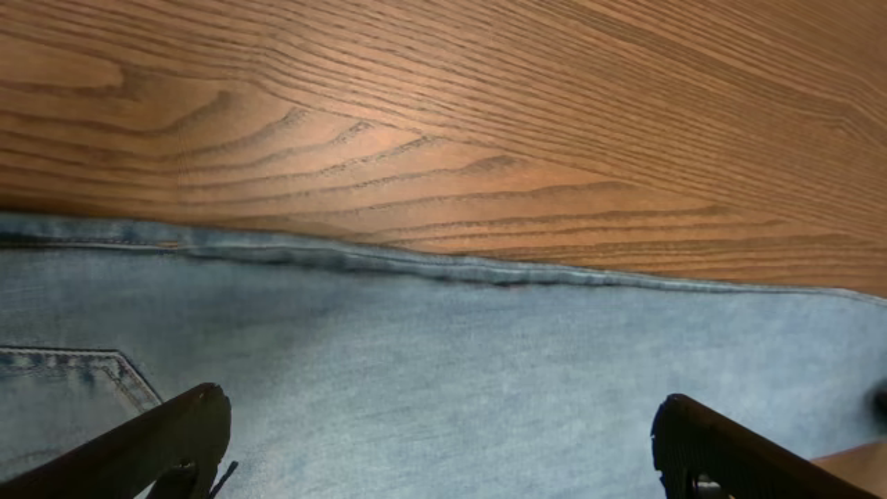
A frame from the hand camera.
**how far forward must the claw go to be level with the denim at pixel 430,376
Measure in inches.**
5.2 inches

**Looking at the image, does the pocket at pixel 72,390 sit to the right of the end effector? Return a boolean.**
false

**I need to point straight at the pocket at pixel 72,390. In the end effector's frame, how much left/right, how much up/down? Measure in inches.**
6.4 inches to the left; 2.7 inches down

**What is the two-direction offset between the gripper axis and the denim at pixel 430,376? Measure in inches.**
0.3 inches to the left; 4.3 inches down

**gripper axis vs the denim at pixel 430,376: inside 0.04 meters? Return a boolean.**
false

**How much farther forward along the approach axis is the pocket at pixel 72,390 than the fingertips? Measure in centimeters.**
7.7 centimeters

